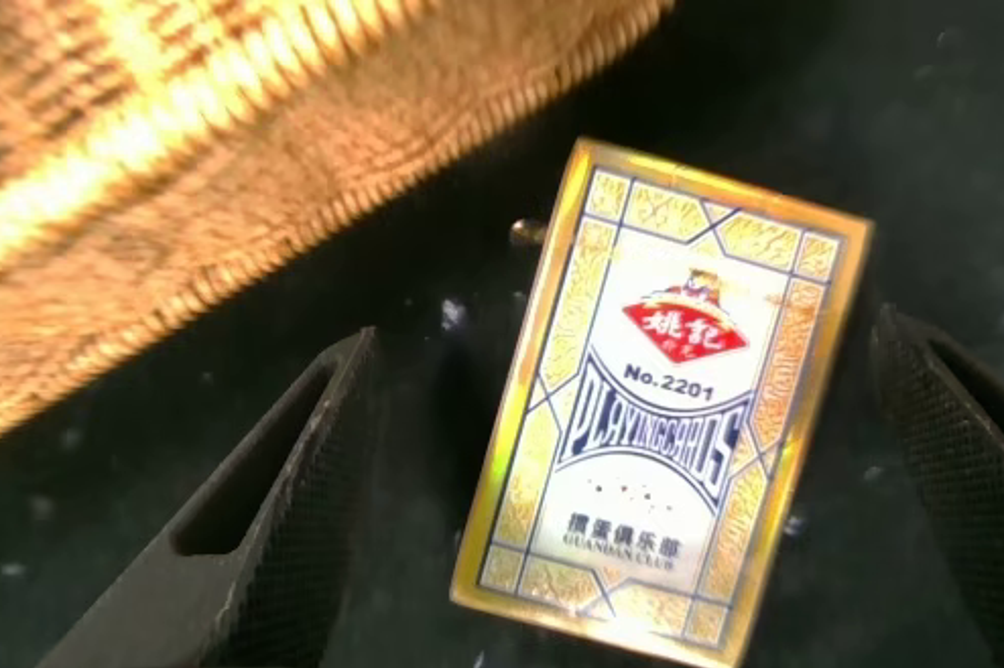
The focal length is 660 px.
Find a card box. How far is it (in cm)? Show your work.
Pixel: (663, 396)
Edges: (591, 637), (725, 179)
Size in the image = √((725 - 591)² + (637 - 179)²) = 477 px
True size ≈ 9.2 cm
Distance from the camera = focal length · true size / size in the image = 660 · 9.2 / 477 = 12.7 cm
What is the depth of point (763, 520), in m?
0.13
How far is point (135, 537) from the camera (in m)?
0.14
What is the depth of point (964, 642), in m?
0.15
